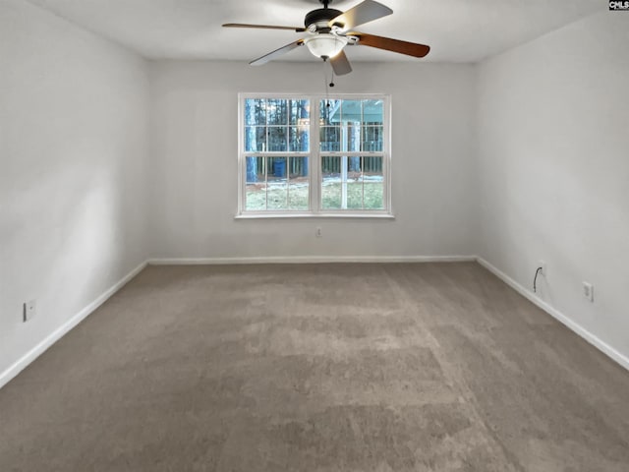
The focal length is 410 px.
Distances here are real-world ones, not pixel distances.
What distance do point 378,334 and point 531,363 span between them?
0.99 metres

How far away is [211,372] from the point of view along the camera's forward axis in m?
2.49

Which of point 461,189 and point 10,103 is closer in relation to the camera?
point 10,103

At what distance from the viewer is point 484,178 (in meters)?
4.82

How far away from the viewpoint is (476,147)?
4.97m

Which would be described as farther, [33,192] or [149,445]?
[33,192]

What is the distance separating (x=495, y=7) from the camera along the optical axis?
2967 millimetres

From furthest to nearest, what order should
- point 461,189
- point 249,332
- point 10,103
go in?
point 461,189, point 249,332, point 10,103

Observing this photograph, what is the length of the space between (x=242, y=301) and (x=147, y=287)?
1098mm

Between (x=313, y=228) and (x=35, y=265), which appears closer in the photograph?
(x=35, y=265)

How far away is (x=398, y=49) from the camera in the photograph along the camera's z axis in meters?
2.70

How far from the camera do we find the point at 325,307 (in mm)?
3598

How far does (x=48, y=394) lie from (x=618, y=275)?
3.52 m

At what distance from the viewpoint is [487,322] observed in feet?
10.6

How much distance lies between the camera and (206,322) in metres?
3.29

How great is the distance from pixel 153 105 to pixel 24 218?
8.62ft

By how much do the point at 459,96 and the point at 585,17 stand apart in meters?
2.00

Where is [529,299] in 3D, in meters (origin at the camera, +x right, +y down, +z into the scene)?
(1.96, 0.58, 3.75)

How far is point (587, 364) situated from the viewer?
2.58 metres

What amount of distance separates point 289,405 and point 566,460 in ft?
4.13

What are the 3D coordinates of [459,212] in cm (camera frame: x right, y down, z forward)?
(179, -29, 510)

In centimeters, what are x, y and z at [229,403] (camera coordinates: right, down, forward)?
(-45, 88, 216)

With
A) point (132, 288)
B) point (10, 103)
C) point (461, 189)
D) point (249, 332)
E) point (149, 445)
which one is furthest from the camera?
point (461, 189)
